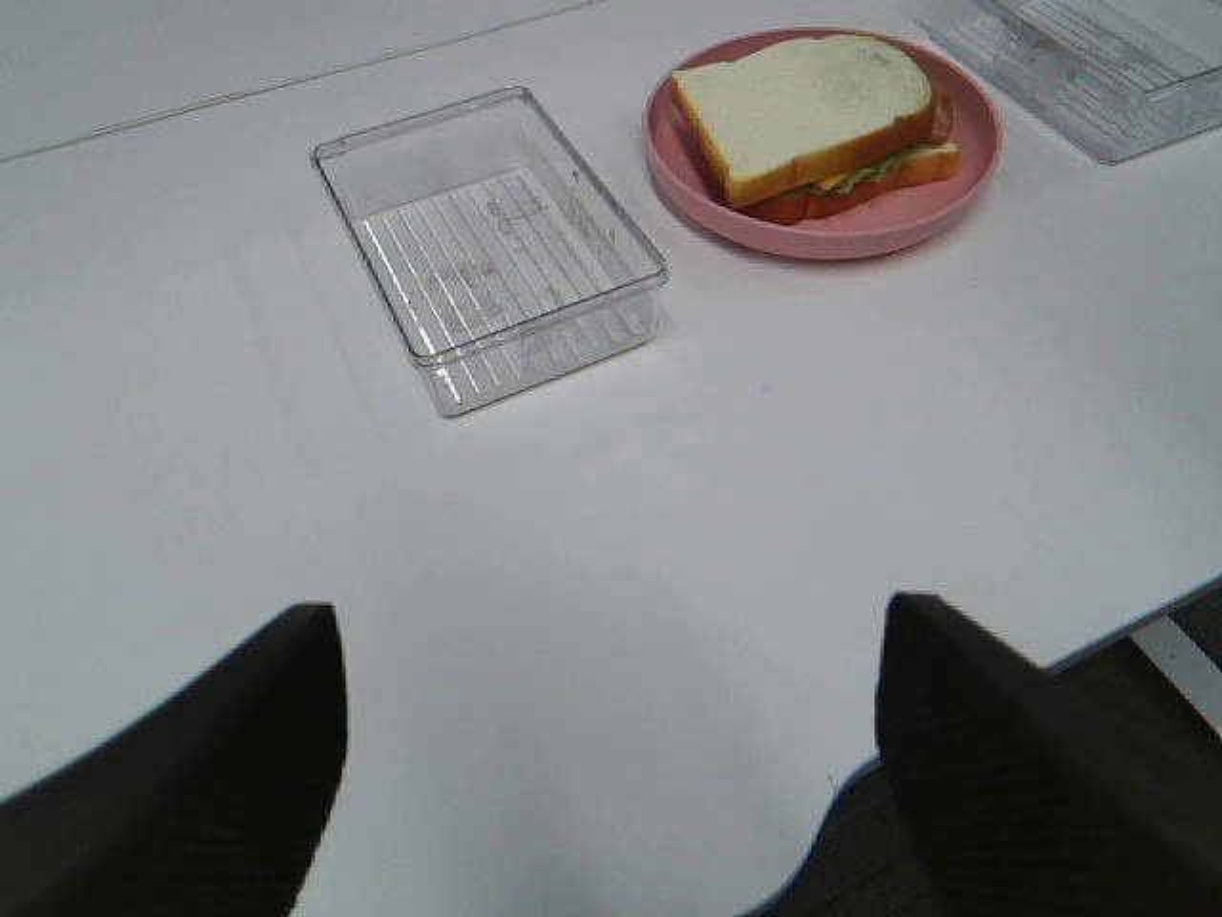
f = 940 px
1. Quick check: is the sandwich narrow enough for fingers that open to 18 centimeters? Write 1 for yes and 0 for no.
1
2. In which direction, left or right, would the sandwich need to slide to be horizontally centred in this wrist-camera image?
left
3. Left or right: in which direction does the bread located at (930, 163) need to move to be horizontally centred, with the camera kept still?
left
